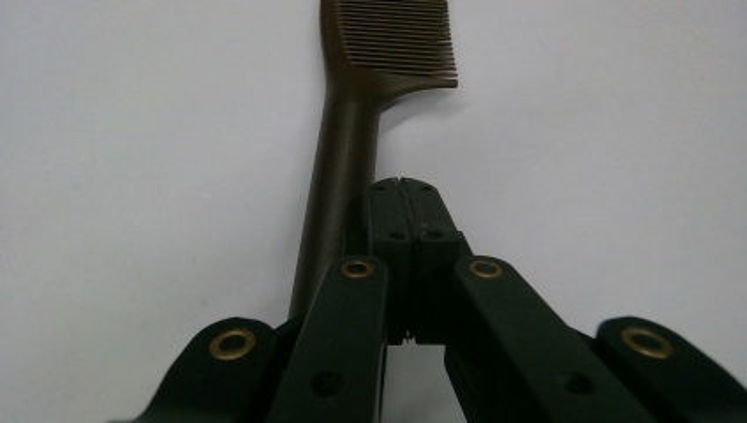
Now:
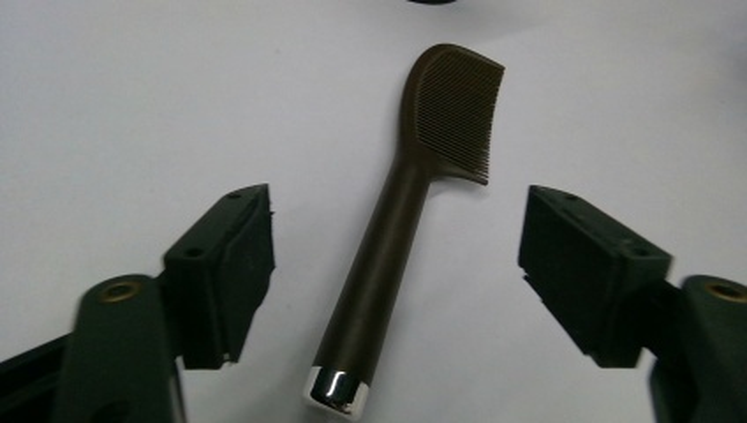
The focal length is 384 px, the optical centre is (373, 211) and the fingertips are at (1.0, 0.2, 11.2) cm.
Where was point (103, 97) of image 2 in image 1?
out of view
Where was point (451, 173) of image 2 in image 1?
[404, 90]
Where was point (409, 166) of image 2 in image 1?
[346, 102]
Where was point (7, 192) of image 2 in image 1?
out of view
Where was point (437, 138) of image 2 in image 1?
[376, 49]
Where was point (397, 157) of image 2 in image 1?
[329, 93]
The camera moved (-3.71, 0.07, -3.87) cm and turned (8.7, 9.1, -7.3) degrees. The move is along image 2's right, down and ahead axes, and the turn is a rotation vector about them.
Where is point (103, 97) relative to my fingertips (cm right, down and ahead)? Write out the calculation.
In image 1: out of view, so can't triangulate
Depth by eye ≈ 16.8 cm
Right of the camera ≈ -12.0 cm
Down from the camera ≈ -5.0 cm
From the fingertips = (right, down, depth) − fingertips = (-12.0, -5.0, 16.8) − (1.0, 0.2, 11.2) = (-13.0, -5.2, 5.6) cm
Between the fingers? no
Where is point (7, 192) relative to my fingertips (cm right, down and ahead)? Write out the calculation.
In image 1: out of view, so can't triangulate
Depth by eye ≈ 13.8 cm
Right of the camera = (x − centre x) × depth / focal length = (7 − 373) × 13.8 / 384 = -13.2 cm
Down from the camera = (y − centre y) × depth / focal length = (192 − 211) × 13.8 / 384 = -0.7 cm
From the fingertips = (right, down, depth) − fingertips = (-13.2, -0.7, 13.8) − (1.0, 0.2, 11.2) = (-14.2, -0.9, 2.6) cm
Between the fingers? no
